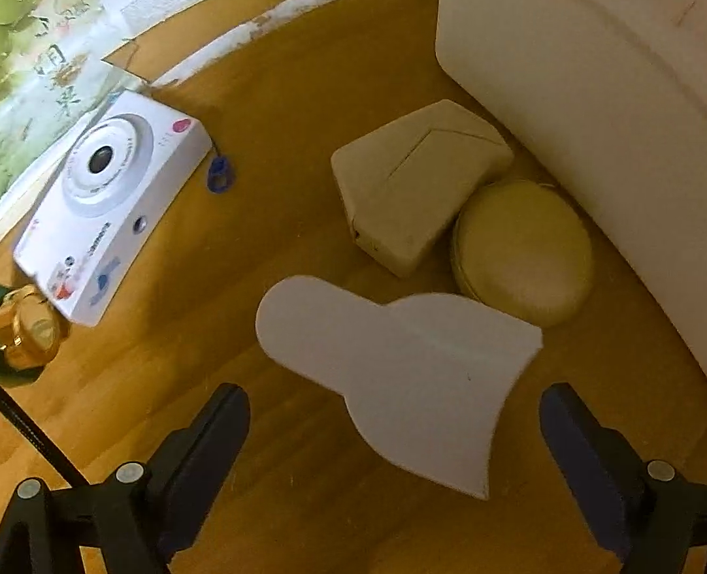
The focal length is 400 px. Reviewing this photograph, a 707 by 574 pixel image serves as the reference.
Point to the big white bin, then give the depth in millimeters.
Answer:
(638, 117), 87 millimeters

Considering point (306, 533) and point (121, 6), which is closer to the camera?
point (306, 533)

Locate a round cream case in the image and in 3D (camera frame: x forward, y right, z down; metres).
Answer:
(524,251), at (0.123, 0.056, -0.012)

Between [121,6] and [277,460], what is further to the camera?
[121,6]

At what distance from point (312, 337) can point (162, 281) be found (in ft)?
0.220

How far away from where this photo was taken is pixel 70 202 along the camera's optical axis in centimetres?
12.6

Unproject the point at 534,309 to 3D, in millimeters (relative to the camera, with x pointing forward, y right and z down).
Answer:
(121, 58, 7)

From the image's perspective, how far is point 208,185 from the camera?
14.5 centimetres

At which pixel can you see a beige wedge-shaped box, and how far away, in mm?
(423, 183), 122 mm

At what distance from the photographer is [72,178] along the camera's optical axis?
12.6 cm

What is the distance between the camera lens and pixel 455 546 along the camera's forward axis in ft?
0.380

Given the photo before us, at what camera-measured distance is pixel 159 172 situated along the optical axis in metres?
0.130

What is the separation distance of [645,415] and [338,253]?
0.452 feet

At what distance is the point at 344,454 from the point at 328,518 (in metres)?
0.024

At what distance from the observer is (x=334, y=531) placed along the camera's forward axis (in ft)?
0.389

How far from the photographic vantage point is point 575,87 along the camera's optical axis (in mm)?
101

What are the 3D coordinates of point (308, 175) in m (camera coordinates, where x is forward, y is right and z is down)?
(0.149, -0.017, -0.042)

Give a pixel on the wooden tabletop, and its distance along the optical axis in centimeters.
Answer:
(272, 548), 11.7 centimeters

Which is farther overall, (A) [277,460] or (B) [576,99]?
(A) [277,460]

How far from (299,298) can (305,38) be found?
132 mm

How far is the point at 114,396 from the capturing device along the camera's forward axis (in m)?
0.130
